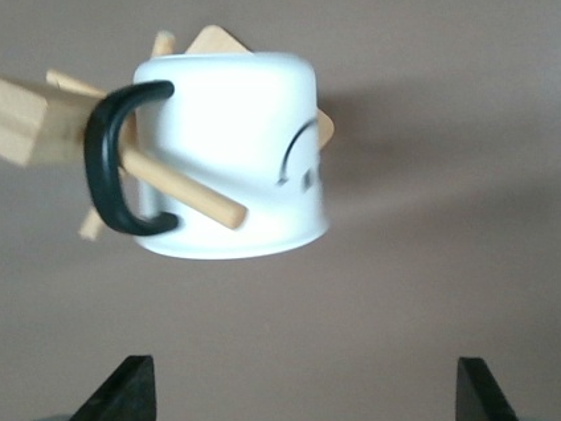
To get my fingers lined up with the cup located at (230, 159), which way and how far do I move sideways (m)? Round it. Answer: left by 0.04 metres
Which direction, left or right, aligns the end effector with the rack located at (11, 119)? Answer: left
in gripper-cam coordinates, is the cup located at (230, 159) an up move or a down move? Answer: up
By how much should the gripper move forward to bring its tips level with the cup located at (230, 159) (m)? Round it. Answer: approx. 0.06 metres
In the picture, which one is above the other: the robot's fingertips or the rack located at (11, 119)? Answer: the rack located at (11, 119)
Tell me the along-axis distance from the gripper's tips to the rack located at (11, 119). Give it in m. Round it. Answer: approx. 0.02 metres
